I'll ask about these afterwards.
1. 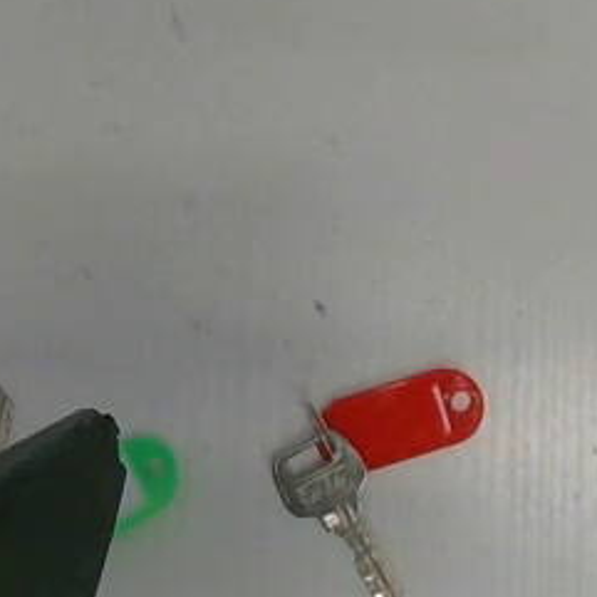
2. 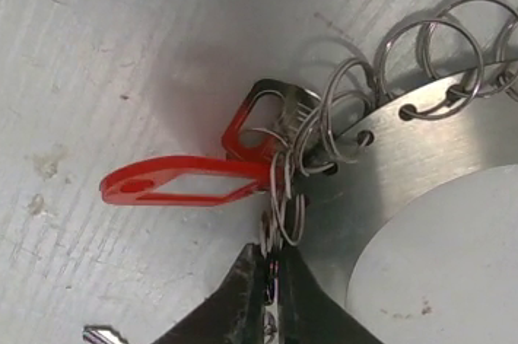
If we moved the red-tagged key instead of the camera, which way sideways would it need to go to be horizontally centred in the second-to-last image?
left
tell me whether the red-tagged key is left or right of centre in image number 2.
left
